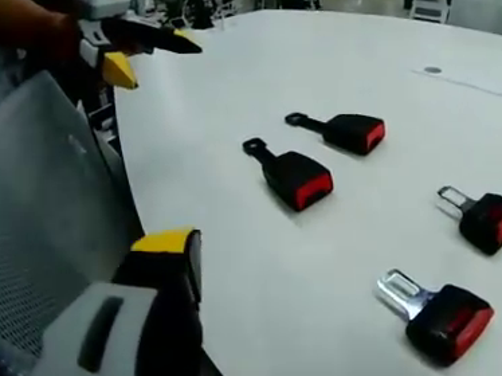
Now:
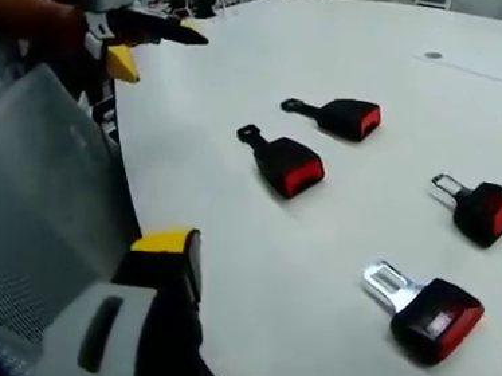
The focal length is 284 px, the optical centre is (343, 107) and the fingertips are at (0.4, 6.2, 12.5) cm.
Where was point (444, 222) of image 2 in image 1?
[450, 231]
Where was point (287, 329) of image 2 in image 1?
[303, 338]
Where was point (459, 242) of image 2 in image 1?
[465, 250]
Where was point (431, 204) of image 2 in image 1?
[437, 215]
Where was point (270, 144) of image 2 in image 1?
[278, 158]
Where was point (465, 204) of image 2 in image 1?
[469, 215]
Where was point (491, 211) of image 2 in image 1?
[495, 220]
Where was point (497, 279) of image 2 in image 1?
[500, 282]
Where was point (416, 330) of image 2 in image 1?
[432, 333]
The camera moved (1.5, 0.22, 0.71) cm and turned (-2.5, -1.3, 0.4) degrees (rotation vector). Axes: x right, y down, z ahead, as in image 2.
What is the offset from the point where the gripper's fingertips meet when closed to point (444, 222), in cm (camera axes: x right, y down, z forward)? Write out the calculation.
In image 1: (450, 231)
Lens distortion: too large to triangulate
Estimated depth ≈ 22.3 cm
Right of the camera ≈ 8.8 cm
Down from the camera ≈ 10.0 cm
Offset = (right, down, depth) - fingertips = (8.8, 10.0, 22.3) - (0.4, 6.2, 12.5) = (8.4, 3.8, 9.8) cm
Would closing now pinch that exact spot? no
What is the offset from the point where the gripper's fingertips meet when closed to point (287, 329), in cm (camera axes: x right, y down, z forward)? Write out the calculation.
In image 1: (303, 338)
Lens distortion: too large to triangulate
Estimated depth ≈ 14.7 cm
Right of the camera ≈ -3.8 cm
Down from the camera ≈ 15.1 cm
Offset = (right, down, depth) - fingertips = (-3.8, 15.1, 14.7) - (0.4, 6.2, 12.5) = (-4.2, 8.9, 2.2) cm
Would closing now pinch that exact spot? no
